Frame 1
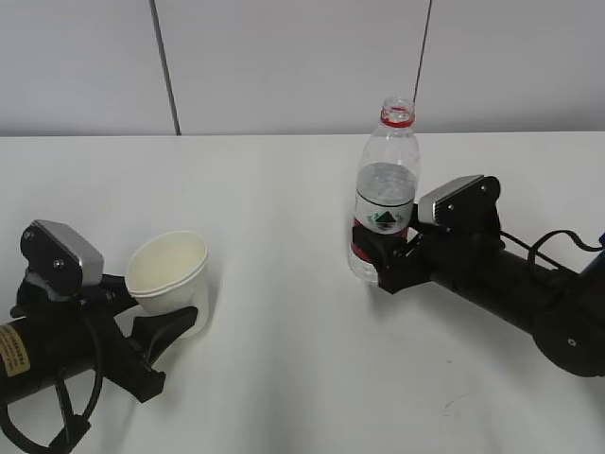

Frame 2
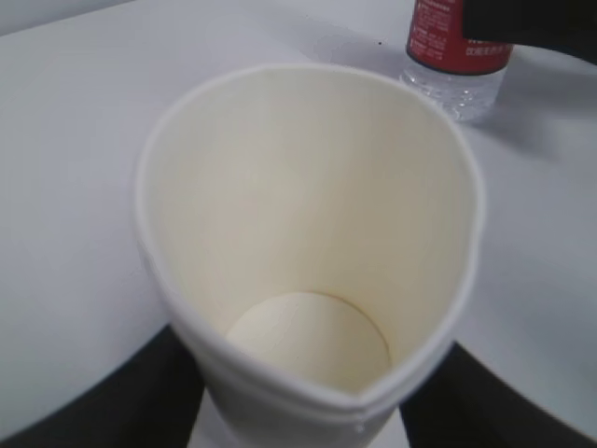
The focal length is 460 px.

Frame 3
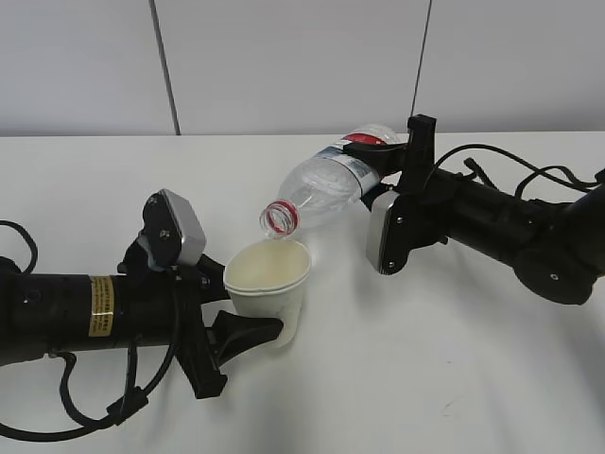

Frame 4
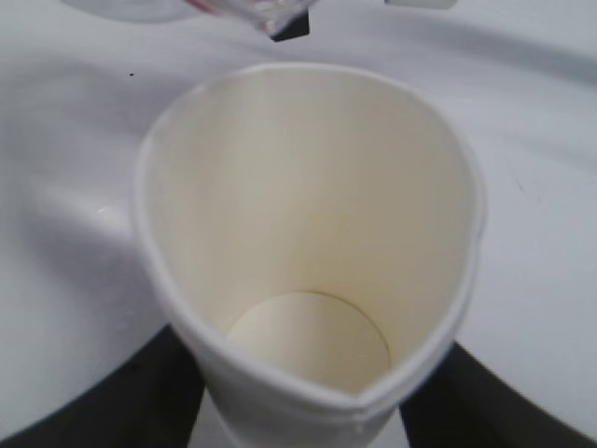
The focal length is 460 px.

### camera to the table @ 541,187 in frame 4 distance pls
283 millimeters.

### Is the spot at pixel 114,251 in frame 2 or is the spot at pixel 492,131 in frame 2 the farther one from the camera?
The spot at pixel 492,131 in frame 2.

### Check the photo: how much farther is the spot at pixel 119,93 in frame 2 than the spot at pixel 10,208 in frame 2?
92 millimeters.

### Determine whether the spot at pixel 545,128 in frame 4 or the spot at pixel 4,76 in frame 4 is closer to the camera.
The spot at pixel 4,76 in frame 4.

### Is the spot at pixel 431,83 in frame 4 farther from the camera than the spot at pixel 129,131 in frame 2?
Yep.

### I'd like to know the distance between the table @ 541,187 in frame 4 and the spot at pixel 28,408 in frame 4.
284 millimeters.

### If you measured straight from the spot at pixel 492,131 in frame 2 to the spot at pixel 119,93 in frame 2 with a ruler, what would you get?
261 millimeters.

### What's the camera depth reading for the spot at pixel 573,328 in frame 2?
211 millimeters.

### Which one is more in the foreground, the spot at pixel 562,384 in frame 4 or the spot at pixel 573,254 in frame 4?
The spot at pixel 562,384 in frame 4.

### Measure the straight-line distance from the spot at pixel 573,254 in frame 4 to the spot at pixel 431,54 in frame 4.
196 millimeters.

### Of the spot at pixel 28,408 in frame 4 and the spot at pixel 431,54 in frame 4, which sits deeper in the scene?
The spot at pixel 431,54 in frame 4.

